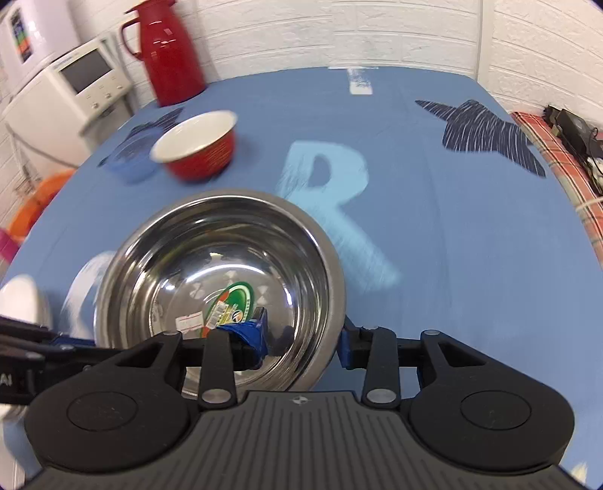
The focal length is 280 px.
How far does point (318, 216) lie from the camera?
258mm

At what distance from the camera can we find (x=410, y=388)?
14.5cm

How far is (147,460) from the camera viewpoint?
0.107ft

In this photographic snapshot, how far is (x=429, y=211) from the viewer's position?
0.800 feet

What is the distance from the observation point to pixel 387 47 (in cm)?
51.2

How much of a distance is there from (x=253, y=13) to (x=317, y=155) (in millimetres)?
486

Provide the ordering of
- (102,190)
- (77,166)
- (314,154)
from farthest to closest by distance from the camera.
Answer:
(77,166)
(102,190)
(314,154)

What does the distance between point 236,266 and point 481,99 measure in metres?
0.538

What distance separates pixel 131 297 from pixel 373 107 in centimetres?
41.1

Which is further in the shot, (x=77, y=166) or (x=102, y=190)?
(x=77, y=166)

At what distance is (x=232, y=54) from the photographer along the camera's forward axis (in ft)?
1.906

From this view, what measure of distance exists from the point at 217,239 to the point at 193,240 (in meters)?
0.016

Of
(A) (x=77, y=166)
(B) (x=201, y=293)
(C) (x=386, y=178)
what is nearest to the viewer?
(B) (x=201, y=293)

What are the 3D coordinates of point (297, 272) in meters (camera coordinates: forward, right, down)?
(0.152, -0.002, 0.014)

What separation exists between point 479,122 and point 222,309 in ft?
1.437

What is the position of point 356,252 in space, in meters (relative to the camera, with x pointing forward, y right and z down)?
(0.227, 0.045, 0.006)

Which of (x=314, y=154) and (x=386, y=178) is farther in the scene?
(x=314, y=154)

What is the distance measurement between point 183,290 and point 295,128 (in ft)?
0.961

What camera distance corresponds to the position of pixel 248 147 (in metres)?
0.360

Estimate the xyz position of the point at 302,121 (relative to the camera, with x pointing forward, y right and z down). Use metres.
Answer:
(0.389, 0.002, -0.184)

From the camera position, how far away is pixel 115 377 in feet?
0.175

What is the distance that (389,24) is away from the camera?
0.464 metres

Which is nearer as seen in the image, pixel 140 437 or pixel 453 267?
pixel 140 437
